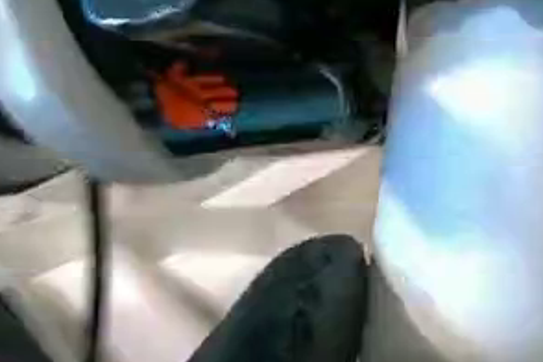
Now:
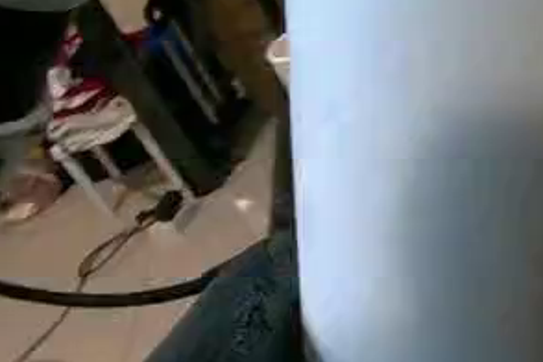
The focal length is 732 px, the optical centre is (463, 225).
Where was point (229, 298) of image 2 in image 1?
on the gripper
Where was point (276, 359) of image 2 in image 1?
on the gripper
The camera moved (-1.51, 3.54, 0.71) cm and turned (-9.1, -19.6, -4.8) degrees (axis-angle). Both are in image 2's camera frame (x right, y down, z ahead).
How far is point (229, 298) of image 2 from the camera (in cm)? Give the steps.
In image 1: it moves with the camera, so can't triangulate
Estimated depth ≈ 8.2 cm
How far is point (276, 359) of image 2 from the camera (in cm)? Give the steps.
In image 1: it moves with the camera, so can't triangulate
Estimated depth ≈ 7.7 cm
